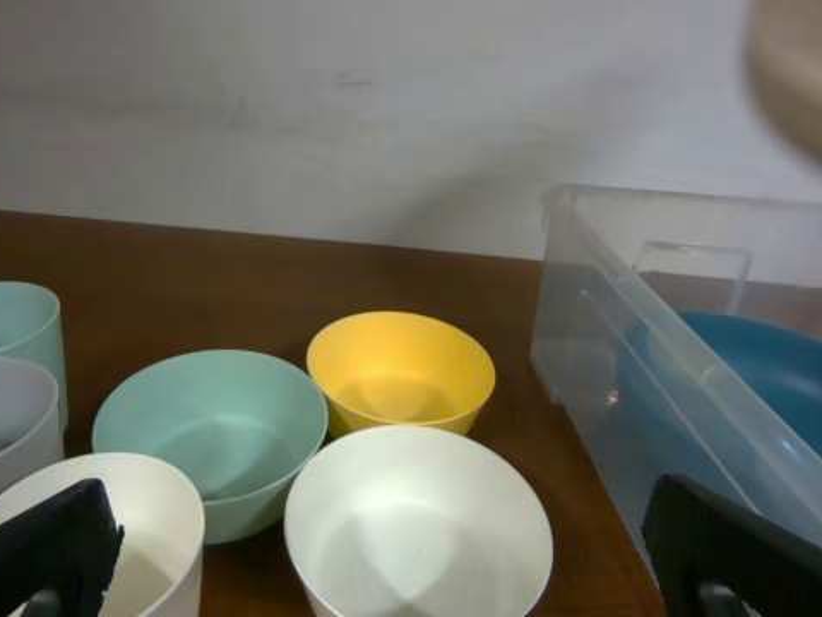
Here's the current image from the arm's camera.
direction to move the teal bowl at (220, 412) to reach the white bowl at (422, 537), left or right: right
from the camera's view, the yellow bowl at (403, 371) is, relative to the teal bowl at (220, 412), on the right.
The way the white bowl at (422, 537) must go, vertically in the frame, to land at the yellow bowl at (403, 371) is up.
Vertical direction of the white bowl at (422, 537) from the teal bowl at (220, 412) in the frame: down
